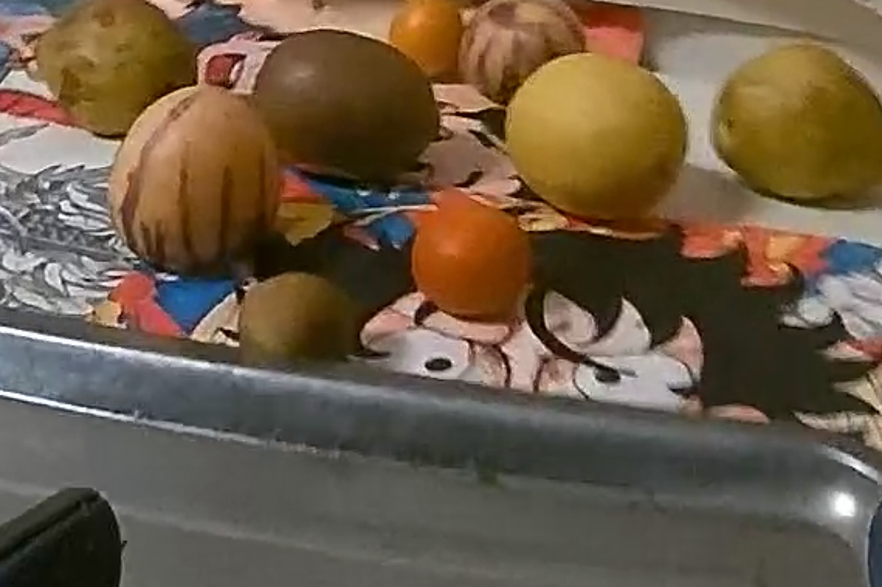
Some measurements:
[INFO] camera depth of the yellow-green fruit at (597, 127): 0.370 metres
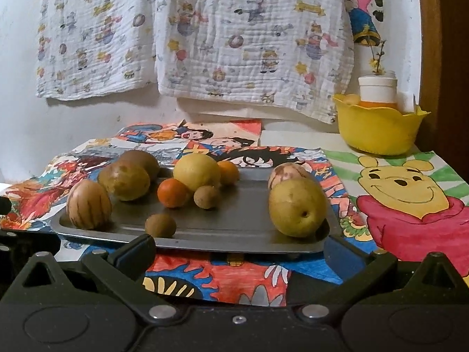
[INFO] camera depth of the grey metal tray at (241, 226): 0.262 metres
